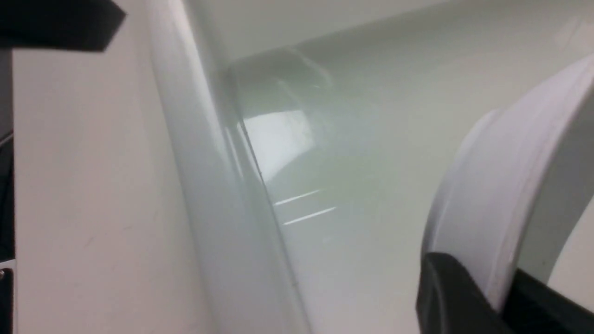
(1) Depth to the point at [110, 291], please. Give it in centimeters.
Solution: About 33.2 centimeters.
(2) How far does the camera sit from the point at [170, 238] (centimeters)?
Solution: 35.1 centimeters from the camera.
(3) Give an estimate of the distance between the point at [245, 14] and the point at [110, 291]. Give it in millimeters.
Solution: About 291 millimeters.
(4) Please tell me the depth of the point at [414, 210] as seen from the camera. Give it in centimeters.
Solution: It's about 36.0 centimeters away.
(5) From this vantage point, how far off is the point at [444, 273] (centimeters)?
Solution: The camera is 9.7 centimeters from the point at [444, 273].
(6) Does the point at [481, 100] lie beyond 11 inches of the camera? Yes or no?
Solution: Yes
